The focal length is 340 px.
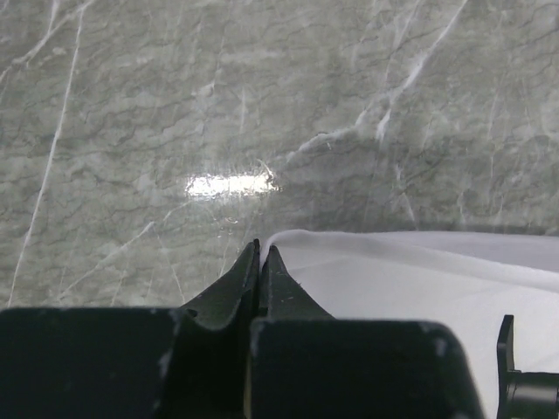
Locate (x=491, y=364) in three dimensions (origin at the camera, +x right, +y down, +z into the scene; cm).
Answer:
(15.9, 11.4, 25.3)

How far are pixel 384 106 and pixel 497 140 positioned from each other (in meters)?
0.08

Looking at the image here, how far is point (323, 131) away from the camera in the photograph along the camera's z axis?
0.23m

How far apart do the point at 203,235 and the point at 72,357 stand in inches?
8.43

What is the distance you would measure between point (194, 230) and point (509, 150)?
223 millimetres

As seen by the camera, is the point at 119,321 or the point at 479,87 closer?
the point at 119,321

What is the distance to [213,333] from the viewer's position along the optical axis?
0.04 m

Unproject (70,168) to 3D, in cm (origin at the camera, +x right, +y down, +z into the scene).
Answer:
(-14.8, -3.1, 24.1)

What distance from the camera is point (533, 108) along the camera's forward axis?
8.90 inches

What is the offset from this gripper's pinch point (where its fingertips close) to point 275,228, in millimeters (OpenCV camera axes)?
(4, -6, 91)

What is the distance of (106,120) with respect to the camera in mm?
237

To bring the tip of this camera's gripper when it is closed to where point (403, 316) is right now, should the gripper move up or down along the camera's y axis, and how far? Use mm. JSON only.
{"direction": "down", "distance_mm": 57}

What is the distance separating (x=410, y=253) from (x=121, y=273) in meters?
0.21

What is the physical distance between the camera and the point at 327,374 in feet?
0.10

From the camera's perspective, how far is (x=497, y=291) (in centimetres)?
24.3

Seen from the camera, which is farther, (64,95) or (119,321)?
(64,95)

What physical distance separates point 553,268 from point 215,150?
253 millimetres

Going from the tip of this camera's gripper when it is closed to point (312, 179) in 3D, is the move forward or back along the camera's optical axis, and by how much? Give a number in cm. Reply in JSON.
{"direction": "forward", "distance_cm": 8.6}

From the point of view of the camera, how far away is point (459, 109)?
22.8cm

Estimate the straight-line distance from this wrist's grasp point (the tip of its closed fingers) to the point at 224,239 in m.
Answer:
0.10

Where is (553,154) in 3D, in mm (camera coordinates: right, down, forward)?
(186, -38, 228)

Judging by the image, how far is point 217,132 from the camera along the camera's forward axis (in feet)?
0.77

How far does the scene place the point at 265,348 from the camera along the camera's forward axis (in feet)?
0.10

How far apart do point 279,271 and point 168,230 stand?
0.16 m
